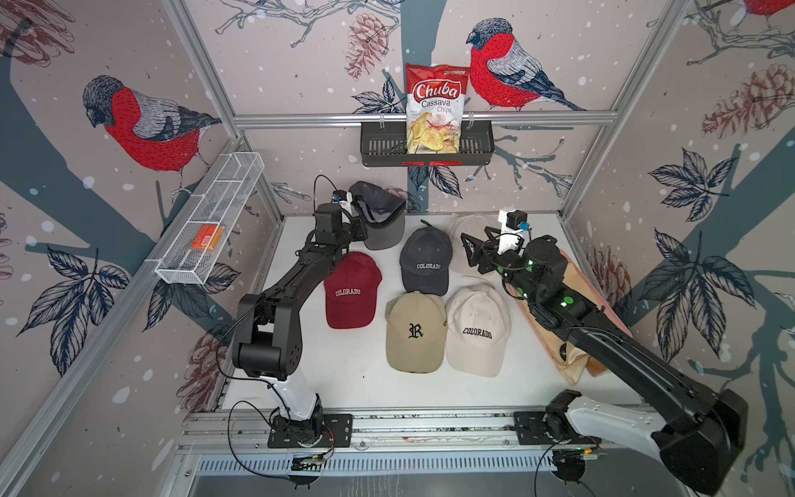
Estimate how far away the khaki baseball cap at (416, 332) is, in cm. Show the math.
Real size ≈ 17.8 cm
Edge pixels: (385, 332), (446, 332)
Apparent size = 446 - 385 = 61 px
Focal length ≈ 300 px
Distance from the camera = focal length * real size / apparent size = 300 * 17.8 / 61 = 87.5 cm
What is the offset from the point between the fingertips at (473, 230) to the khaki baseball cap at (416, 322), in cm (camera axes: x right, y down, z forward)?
-13.1, 25.5, 14.2
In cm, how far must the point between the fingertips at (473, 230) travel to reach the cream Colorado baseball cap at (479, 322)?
30.5
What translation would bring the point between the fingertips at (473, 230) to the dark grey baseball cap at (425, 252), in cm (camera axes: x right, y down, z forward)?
-9.7, 6.1, 25.0
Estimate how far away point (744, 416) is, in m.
0.40
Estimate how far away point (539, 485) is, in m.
0.66
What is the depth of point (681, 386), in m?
0.42
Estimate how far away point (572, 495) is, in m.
0.66
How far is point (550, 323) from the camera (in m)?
0.52
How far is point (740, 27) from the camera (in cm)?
61.2
